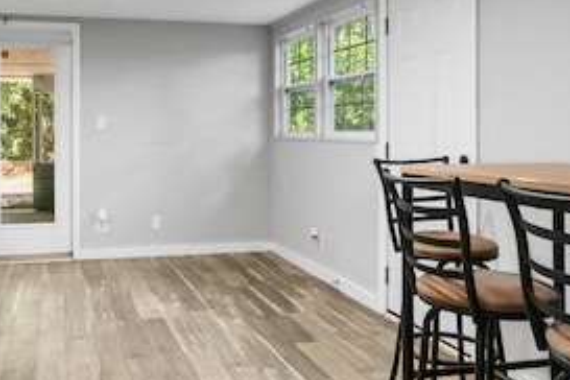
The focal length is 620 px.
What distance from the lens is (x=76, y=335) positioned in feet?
11.5

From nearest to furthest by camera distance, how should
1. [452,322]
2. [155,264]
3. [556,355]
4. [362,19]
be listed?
[556,355], [452,322], [362,19], [155,264]

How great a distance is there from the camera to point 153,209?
574 centimetres

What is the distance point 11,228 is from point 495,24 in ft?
14.3

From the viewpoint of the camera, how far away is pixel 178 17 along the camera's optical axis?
5.48m

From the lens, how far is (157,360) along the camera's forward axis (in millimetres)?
3172

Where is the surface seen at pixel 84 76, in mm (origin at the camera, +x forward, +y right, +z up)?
(5391, -1835, 1035)

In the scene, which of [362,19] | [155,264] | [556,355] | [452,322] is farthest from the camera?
[155,264]

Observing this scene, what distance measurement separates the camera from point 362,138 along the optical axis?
172 inches

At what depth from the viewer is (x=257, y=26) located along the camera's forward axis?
5.97 m

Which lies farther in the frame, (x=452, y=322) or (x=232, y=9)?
(x=232, y=9)

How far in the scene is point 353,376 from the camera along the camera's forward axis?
3.08 m

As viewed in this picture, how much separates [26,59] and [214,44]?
1751mm

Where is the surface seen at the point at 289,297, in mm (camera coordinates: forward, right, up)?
(4473, 1, -740)

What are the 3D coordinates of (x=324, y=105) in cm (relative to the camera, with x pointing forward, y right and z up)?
(500, 29, 68)

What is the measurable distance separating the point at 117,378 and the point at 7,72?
137 inches

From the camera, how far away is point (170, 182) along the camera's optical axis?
5777 mm

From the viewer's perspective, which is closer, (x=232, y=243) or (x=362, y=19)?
(x=362, y=19)

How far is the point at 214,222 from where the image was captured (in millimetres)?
5961

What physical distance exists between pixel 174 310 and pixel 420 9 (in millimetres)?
2389

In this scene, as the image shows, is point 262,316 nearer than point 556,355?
No

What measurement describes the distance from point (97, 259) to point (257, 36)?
2614 millimetres

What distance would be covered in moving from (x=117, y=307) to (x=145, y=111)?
219 cm
